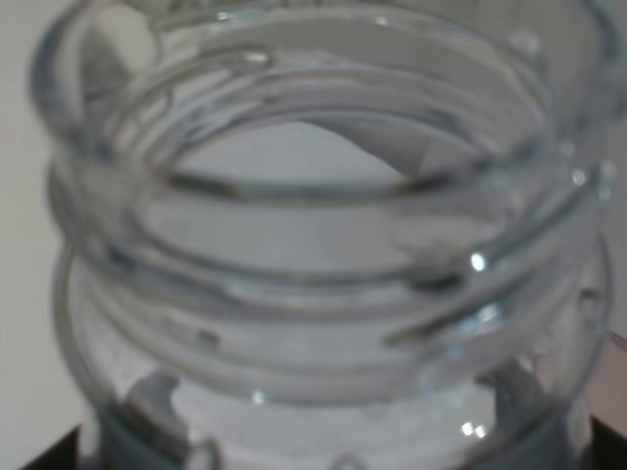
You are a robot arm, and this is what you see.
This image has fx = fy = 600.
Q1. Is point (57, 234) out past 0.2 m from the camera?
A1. yes

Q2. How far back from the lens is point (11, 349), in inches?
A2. 12.6 in or so.

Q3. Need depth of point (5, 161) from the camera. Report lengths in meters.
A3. Estimated at 0.416 m.

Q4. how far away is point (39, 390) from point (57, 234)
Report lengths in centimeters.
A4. 11.0 cm or so.

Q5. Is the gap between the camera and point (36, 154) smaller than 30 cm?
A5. no

